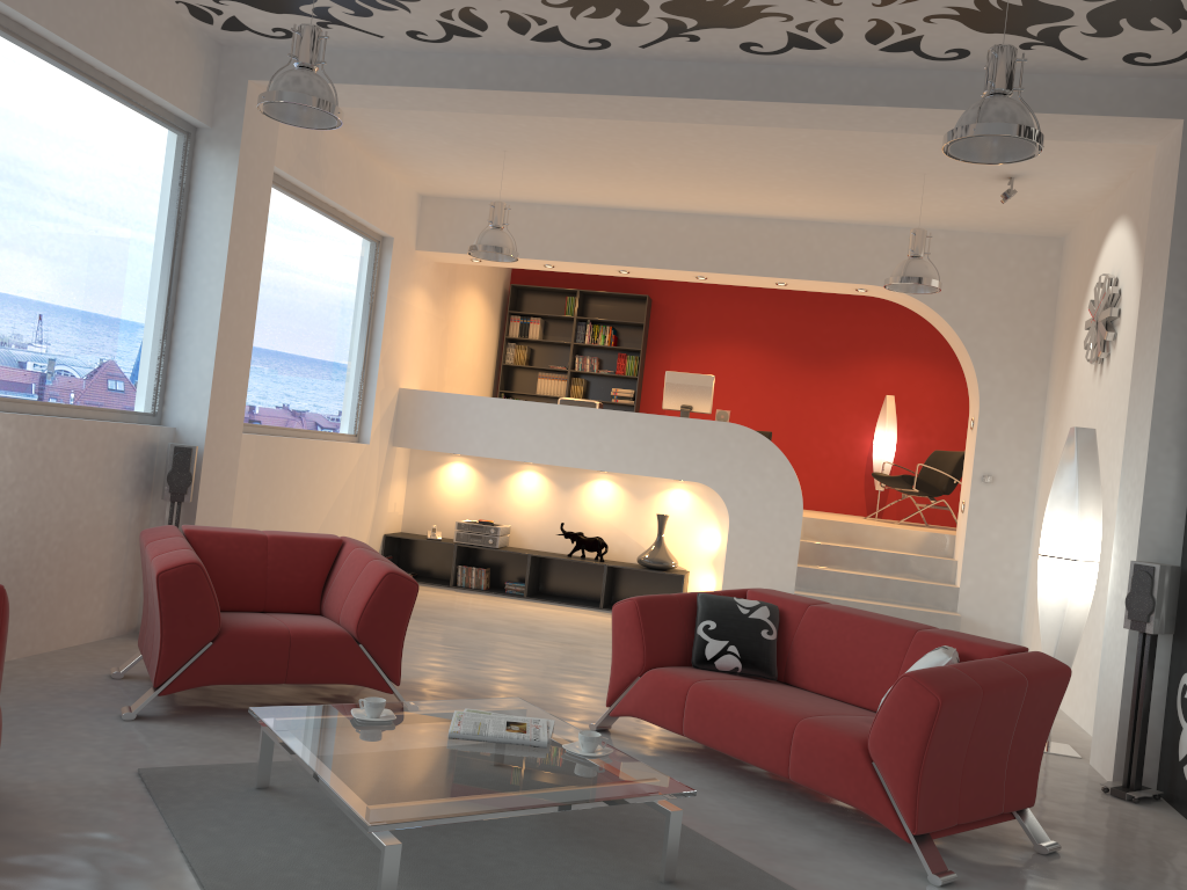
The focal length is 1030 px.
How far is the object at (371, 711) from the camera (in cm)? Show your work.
Edges: (351, 714), (395, 714)
Actual size: about 15.6 cm
Size in the image = 395 - 351 = 44 px
Distance = focal length * actual size / size in the image = 1030 * 15.6 / 44 = 365.2 cm
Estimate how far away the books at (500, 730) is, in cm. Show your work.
Edges: (450, 723), (551, 731)
Actual size: about 36.2 cm
Size in the image = sqrt((551 - 450)^2 + (731 - 723)^2) = 101 px
Distance = focal length * actual size / size in the image = 1030 * 36.2 / 101 = 369.2 cm
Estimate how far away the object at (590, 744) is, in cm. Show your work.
Edges: (562, 746), (611, 746)
Actual size: about 16.8 cm
Size in the image = 611 - 562 = 49 px
Distance = focal length * actual size / size in the image = 1030 * 16.8 / 49 = 353.1 cm
